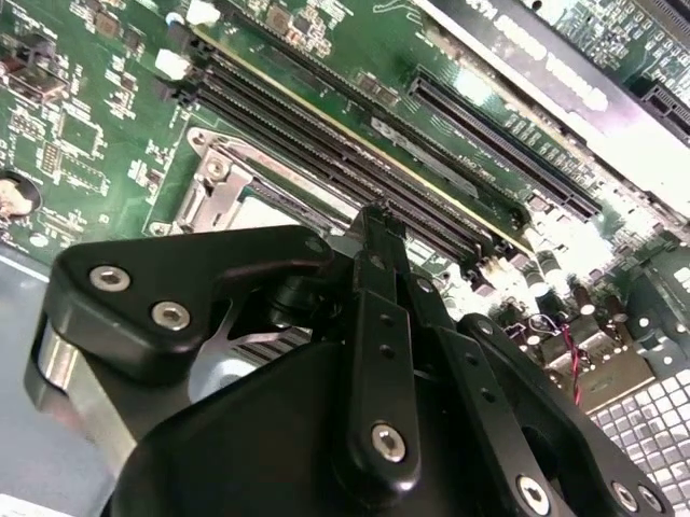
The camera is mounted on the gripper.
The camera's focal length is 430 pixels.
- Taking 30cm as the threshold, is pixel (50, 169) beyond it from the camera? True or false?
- false
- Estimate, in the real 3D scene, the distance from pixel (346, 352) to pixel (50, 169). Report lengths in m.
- around 0.182m
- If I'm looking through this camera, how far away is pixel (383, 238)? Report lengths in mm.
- around 142mm
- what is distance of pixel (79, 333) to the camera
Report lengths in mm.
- around 70mm
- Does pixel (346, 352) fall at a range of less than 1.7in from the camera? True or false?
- false
